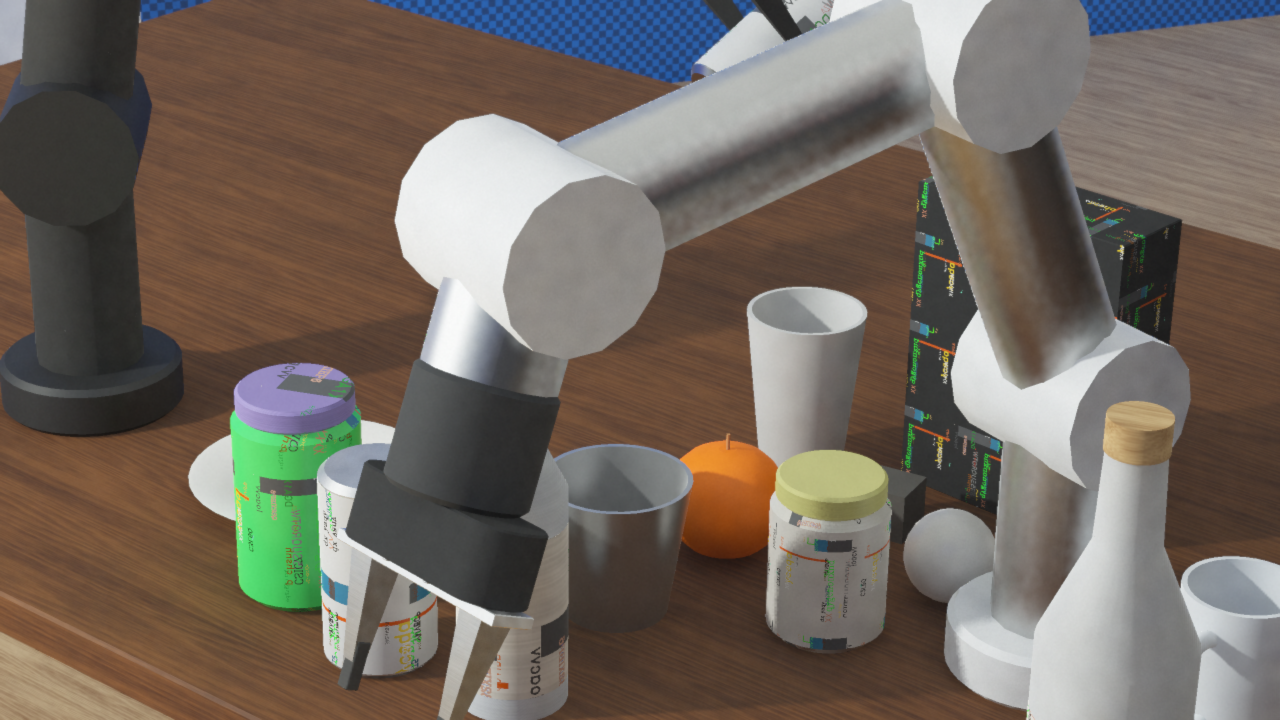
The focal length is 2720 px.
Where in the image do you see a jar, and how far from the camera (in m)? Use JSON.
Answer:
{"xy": [828, 551], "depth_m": 1.560}

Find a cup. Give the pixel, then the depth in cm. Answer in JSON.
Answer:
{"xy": [623, 544], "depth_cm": 157.6}

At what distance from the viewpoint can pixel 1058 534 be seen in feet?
4.965

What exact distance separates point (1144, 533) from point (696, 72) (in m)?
0.678

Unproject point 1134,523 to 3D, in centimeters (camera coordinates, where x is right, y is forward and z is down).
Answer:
(21.9, 120.5, 7.2)

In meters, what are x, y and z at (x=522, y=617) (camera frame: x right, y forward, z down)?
(-0.054, 1.262, 0.119)

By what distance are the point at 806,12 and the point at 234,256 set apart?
56.2 cm

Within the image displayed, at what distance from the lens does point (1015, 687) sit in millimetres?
1532

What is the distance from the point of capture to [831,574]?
1.566m

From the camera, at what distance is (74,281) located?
1814mm

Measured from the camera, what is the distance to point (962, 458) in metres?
1.759

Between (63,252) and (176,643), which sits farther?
(63,252)

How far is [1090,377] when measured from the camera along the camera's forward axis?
1.449 meters

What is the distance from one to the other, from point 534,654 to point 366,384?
0.458 metres

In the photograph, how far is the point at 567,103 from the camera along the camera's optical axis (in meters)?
2.462

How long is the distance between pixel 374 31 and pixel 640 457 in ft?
3.613

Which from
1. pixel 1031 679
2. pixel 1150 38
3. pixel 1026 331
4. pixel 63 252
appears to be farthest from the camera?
pixel 1150 38

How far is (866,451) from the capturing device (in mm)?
1835

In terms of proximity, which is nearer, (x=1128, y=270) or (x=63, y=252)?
(x=1128, y=270)
